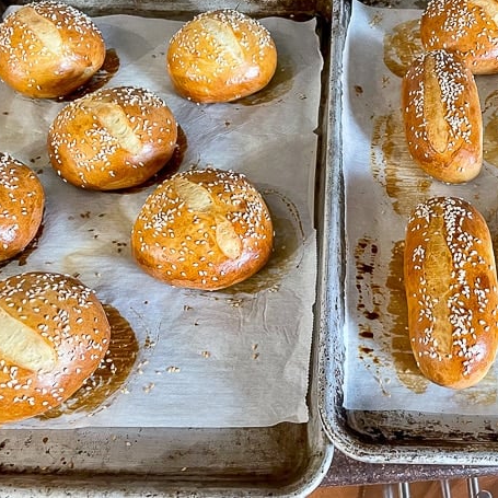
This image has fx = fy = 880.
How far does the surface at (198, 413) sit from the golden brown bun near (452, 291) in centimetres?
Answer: Going straight from the golden brown bun near (452, 291) to the surface at (198, 413) covers 20.7 cm.
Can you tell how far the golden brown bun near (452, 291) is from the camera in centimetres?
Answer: The golden brown bun near (452, 291) lies at roughly 65.4 cm from the camera.
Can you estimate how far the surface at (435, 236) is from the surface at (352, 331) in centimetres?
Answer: The surface at (435, 236) lies at a distance from the surface at (352, 331) of about 9.7 cm.
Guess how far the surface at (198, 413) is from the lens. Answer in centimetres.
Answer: The range from the camera to the surface at (198, 413) is 63.9 cm.
